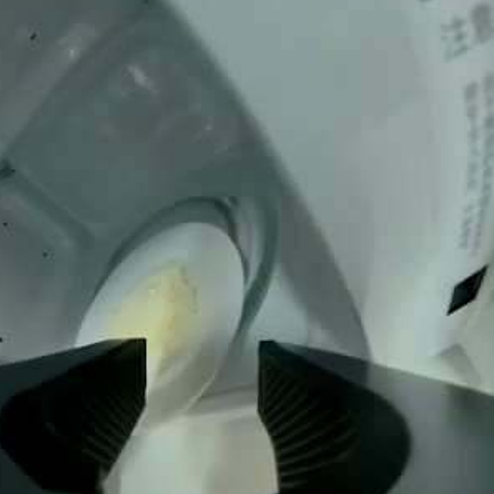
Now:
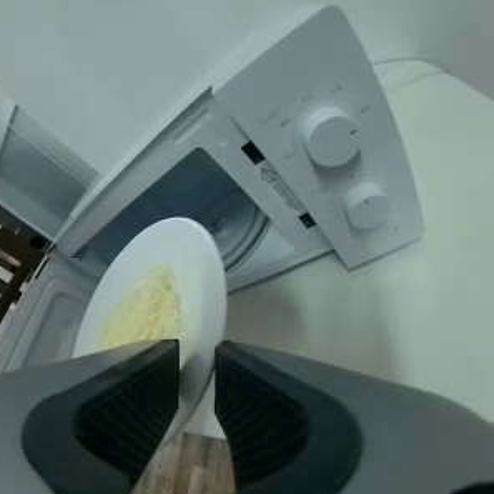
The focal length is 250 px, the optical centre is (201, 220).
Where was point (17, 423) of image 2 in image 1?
on the gripper
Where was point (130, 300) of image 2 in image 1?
moved
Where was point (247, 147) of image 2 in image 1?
moved
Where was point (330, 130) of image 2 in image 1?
out of view
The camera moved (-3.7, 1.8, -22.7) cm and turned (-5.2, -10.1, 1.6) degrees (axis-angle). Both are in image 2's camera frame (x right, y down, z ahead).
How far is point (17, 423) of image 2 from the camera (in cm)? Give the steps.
Match in image 1: it moves with the camera, so can't triangulate
Depth by eye ≈ 4.1 cm
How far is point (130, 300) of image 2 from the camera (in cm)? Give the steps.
Match in image 1: it moved, so can't triangulate
Depth by eye ≈ 15.9 cm
